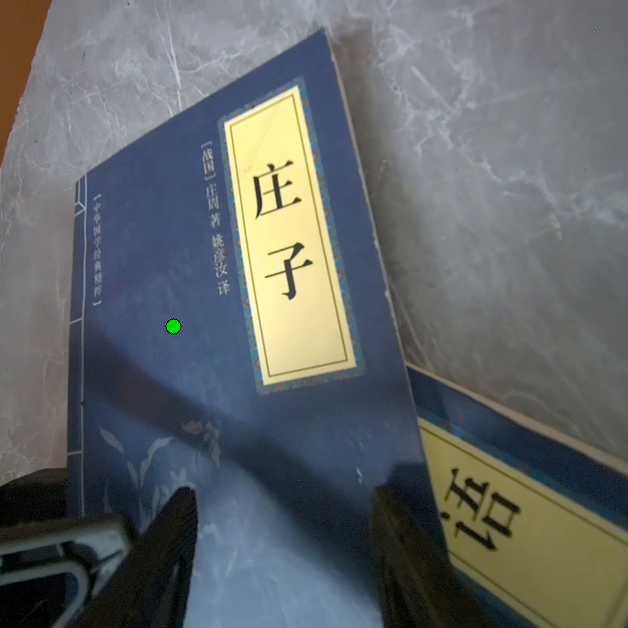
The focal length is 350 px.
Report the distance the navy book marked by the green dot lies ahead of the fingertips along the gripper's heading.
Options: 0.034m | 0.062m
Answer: 0.062m
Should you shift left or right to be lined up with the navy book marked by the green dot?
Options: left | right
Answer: left
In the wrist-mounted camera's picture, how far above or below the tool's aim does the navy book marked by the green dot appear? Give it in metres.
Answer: up by 0.016m
